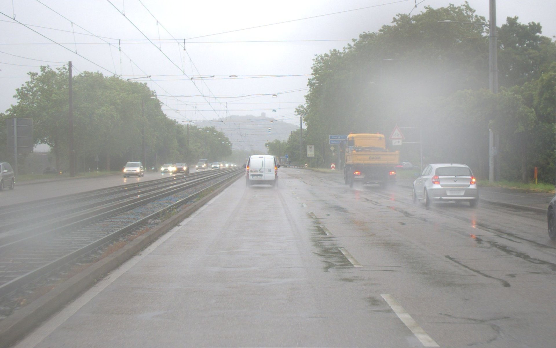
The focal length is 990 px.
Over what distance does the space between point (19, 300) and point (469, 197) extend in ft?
71.2

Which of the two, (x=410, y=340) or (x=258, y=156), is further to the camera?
(x=258, y=156)

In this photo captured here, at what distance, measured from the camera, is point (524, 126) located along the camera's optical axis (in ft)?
142

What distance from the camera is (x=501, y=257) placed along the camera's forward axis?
51.6 ft

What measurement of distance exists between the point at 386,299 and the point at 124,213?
20005 millimetres

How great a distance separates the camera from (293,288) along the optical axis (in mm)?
11714

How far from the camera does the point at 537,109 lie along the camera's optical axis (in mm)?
42310

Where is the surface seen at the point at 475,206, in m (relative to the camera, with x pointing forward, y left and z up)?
(31.31, -6.30, -1.14)

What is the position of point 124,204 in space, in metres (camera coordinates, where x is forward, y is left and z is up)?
(34.37, 5.25, -1.16)

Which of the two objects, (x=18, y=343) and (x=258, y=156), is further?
(x=258, y=156)

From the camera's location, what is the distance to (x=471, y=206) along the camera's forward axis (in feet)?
103

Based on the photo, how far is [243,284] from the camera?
12.3 meters

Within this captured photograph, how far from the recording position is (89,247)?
1963 centimetres

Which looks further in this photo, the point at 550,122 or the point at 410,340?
the point at 550,122

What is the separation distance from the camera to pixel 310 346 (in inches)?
322

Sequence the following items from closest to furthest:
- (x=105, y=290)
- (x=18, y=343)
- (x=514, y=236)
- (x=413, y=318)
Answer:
(x=18, y=343) → (x=413, y=318) → (x=105, y=290) → (x=514, y=236)

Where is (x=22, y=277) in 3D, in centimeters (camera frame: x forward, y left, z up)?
(1444, 370, -155)

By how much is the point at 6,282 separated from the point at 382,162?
39854 mm

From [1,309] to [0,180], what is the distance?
50247mm

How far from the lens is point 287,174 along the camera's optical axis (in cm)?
5289

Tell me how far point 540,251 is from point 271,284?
21.2 feet

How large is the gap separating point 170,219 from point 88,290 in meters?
12.2

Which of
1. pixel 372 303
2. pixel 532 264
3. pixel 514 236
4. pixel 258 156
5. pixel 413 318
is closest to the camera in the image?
pixel 413 318
